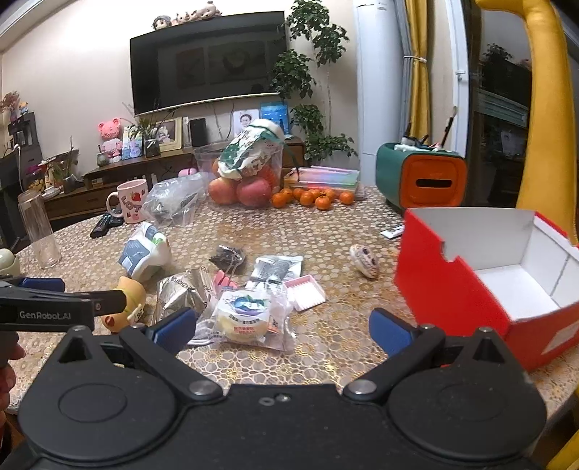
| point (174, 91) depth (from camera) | 64.6 inches |
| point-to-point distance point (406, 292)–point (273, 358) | 7.2 inches |
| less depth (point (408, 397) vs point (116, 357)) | Point (408, 397) |
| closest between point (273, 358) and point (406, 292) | Point (273, 358) |
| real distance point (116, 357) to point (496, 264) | 19.5 inches |
